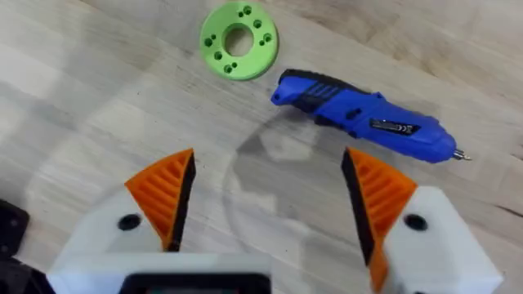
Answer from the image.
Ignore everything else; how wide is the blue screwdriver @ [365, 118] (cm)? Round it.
It's about 5 cm across.

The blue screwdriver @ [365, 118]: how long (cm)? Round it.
Best guess, 20 cm.

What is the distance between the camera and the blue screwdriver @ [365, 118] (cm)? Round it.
Depth: 31 cm.

